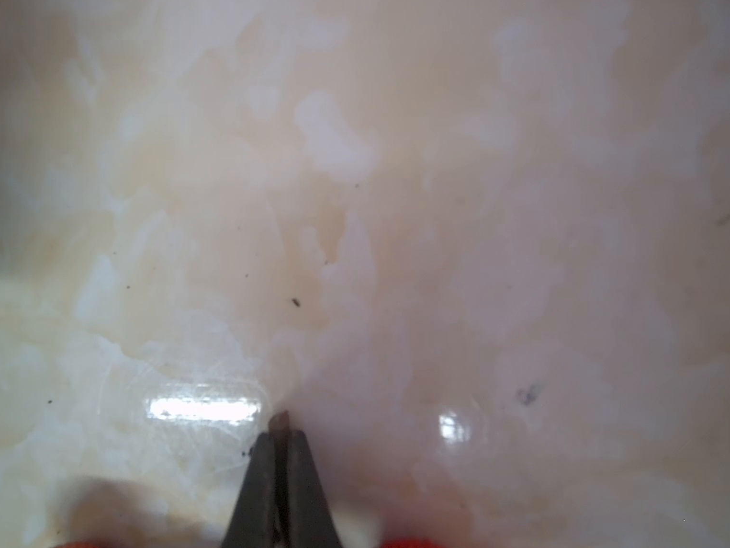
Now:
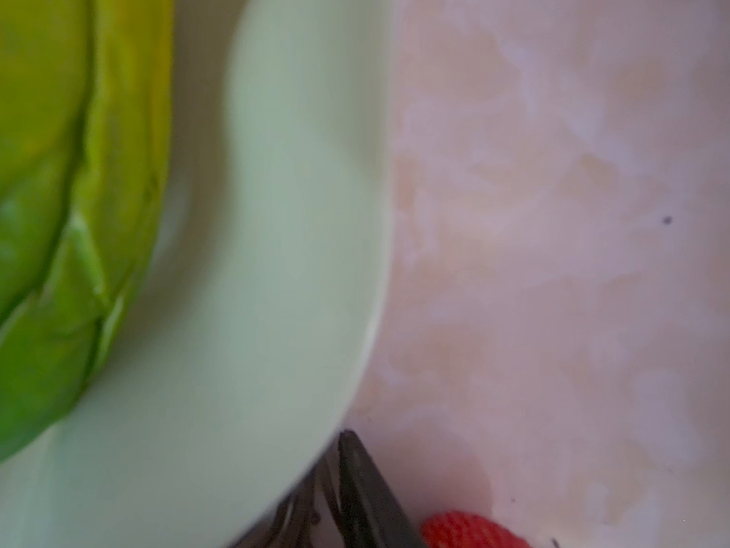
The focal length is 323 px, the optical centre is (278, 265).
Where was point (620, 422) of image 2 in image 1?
[304, 163]
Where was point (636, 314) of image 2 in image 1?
[275, 60]
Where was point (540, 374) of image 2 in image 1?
[226, 151]
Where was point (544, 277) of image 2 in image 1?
[195, 64]
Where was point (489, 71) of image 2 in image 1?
out of view
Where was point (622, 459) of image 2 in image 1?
[320, 197]
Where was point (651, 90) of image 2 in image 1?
out of view
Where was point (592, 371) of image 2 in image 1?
[263, 128]
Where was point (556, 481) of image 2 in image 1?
[277, 244]
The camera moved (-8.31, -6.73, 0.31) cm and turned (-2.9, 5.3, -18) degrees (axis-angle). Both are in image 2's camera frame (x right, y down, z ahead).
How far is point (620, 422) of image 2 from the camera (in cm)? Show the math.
In image 1: (304, 163)
Lens distortion: small, but non-square pixels can throw off triangulation
Depth ≈ 8.5 cm
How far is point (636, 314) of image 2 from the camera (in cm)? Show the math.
In image 1: (275, 60)
Lens distortion: small, but non-square pixels can throw off triangulation
Depth ≈ 8.2 cm
